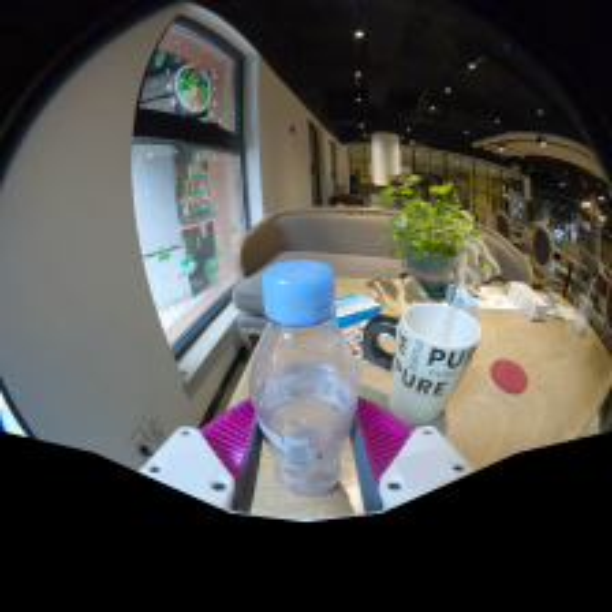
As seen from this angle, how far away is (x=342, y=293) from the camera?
59.1cm

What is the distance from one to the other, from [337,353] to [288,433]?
4.2 cm

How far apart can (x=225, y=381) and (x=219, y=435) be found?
48.59 inches

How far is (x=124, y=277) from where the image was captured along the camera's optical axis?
53.5 cm

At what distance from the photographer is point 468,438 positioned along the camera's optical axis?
205 mm

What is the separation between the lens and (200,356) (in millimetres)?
1036

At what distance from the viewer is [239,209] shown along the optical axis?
64.09 inches

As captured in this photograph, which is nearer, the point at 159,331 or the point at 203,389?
the point at 159,331

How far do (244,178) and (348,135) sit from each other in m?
4.960

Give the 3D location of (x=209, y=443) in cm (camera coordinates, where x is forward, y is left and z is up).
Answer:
(8.3, 4.2, -6.0)

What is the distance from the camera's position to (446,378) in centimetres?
19.7

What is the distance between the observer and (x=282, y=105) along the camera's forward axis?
1.835m

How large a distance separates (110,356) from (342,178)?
6314mm

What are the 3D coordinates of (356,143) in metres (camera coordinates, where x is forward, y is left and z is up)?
(4.979, -1.251, 4.116)

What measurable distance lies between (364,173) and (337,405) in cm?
672.1

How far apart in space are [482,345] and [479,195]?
699.5 centimetres

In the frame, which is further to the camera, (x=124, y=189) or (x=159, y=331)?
(x=159, y=331)

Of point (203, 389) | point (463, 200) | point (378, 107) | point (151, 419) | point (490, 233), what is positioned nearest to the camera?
point (151, 419)

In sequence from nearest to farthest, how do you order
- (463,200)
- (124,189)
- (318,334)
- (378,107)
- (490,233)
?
(318,334), (124,189), (490,233), (378,107), (463,200)

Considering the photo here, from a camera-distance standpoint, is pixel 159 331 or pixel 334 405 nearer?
pixel 334 405

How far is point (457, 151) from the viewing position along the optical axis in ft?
13.699

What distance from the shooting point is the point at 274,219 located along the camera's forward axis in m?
1.482

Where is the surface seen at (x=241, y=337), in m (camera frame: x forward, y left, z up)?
(1.390, 0.395, -0.197)
